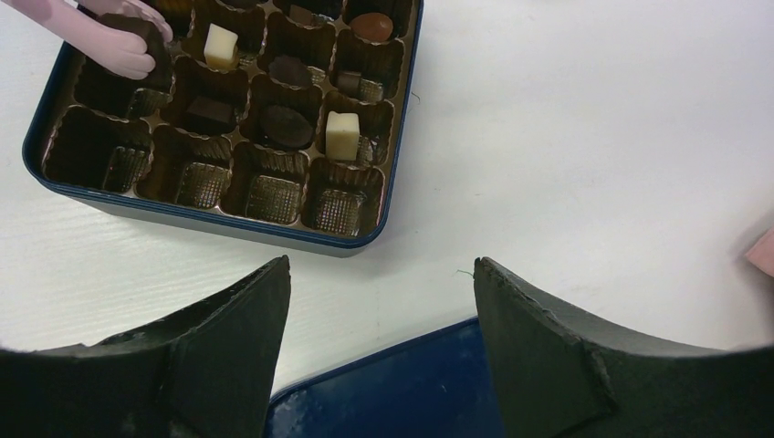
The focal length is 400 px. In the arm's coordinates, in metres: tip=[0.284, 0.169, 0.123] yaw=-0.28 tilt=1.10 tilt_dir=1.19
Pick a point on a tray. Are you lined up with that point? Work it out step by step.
Tray: at (414, 391)
Going straight down, the gripper lands at: (349, 281)
Offset right in the image ≈ 0.043 m
Offset up in the image ≈ -0.070 m
Image right, in the arm's axes = (cos(yaw), sin(yaw)) = (cos(-0.28), sin(-0.28)) = (0.961, -0.276)
Image up, in the arm's axes = (-sin(yaw), cos(yaw)) = (0.276, 0.961)
Move = offset right × image right + offset up × image up = 0.043 × (0.961, -0.276) + (-0.070) × (0.276, 0.961) = (0.022, -0.079) m
New position = tip + move = (0.284, 0.169) + (0.022, -0.079) = (0.306, 0.090) m
Distance to move = √(0.022² + (-0.079)²) = 0.082 m
Lined up (within 0.02 m)? 0.082 ≥ 0.02, so no
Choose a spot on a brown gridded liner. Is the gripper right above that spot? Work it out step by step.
Brown gridded liner: at (127, 151)
Going straight down, the gripper lands at: (349, 281)
Offset right in the image ≈ -0.143 m
Offset up in the image ≈ 0.081 m
Image right, in the arm's axes = (cos(yaw), sin(yaw)) = (cos(-0.28), sin(-0.28)) = (0.961, -0.276)
Image up, in the arm's axes = (-sin(yaw), cos(yaw)) = (0.276, 0.961)
Move = offset right × image right + offset up × image up = -0.143 × (0.961, -0.276) + 0.081 × (0.276, 0.961) = (-0.115, 0.117) m
New position = tip + move = (0.284, 0.169) + (-0.115, 0.117) = (0.169, 0.286) m
Distance to move = √((-0.115)² + 0.117²) = 0.164 m
Lined up (within 0.02 m)? 0.164 ≥ 0.02, so no
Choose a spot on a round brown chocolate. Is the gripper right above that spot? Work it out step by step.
Round brown chocolate: at (286, 127)
Going straight down, the gripper lands at: (349, 281)
Offset right in the image ≈ -0.044 m
Offset up in the image ≈ 0.096 m
Image right, in the arm's axes = (cos(yaw), sin(yaw)) = (cos(-0.28), sin(-0.28)) = (0.961, -0.276)
Image up, in the arm's axes = (-sin(yaw), cos(yaw)) = (0.276, 0.961)
Move = offset right × image right + offset up × image up = -0.044 × (0.961, -0.276) + 0.096 × (0.276, 0.961) = (-0.016, 0.104) m
New position = tip + move = (0.284, 0.169) + (-0.016, 0.104) = (0.268, 0.273) m
Distance to move = √((-0.016)² + 0.104²) = 0.105 m
Lined up (within 0.02 m)? 0.105 ≥ 0.02, so no
